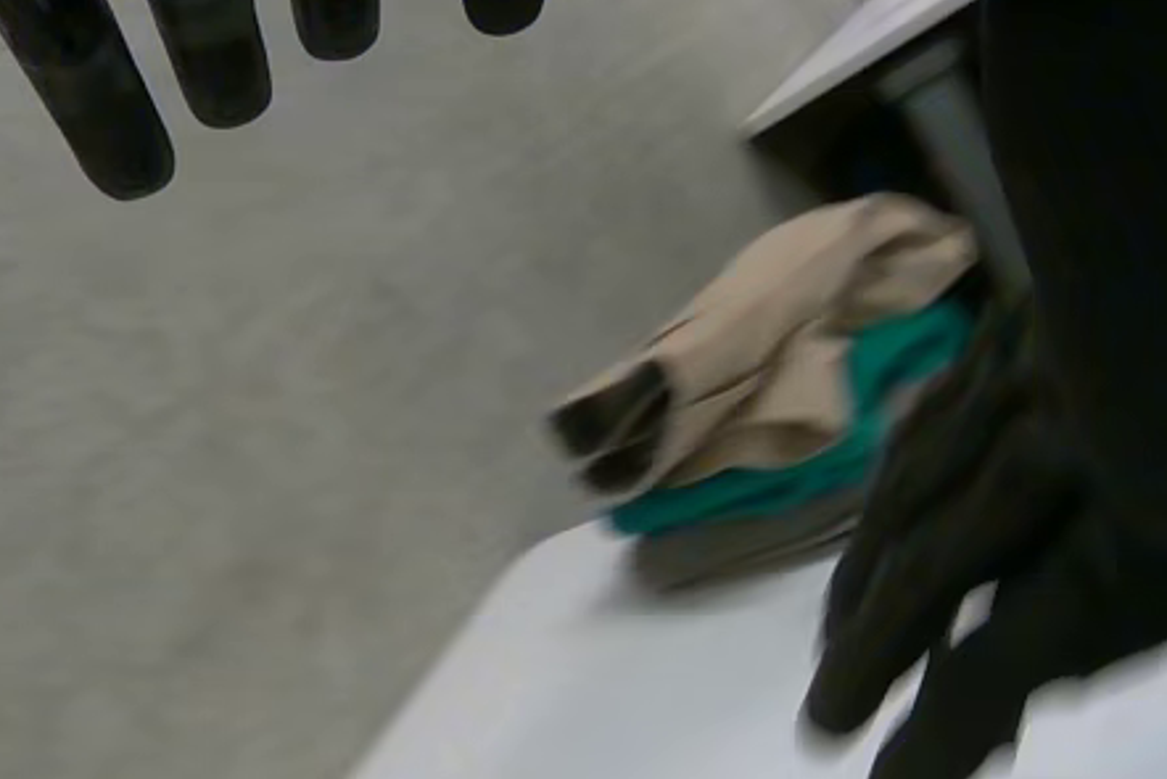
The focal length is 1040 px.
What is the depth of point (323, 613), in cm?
81.3
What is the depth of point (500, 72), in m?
1.26
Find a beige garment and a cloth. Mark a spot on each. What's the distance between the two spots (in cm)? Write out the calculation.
Beige garment: pixel (740, 384), depth ≈ 54.7 cm
Cloth: pixel (899, 352), depth ≈ 59.0 cm
Gap in the image plane ≈ 10.1 cm
Depth gap = 59.0 - 54.7 = 4.3 cm
Total distance = sqrt(gap in the image plane^2 + depth gap^2) = sqrt(10.1^2 + 4.3^2) = 11.0 cm
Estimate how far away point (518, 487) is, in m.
1.03
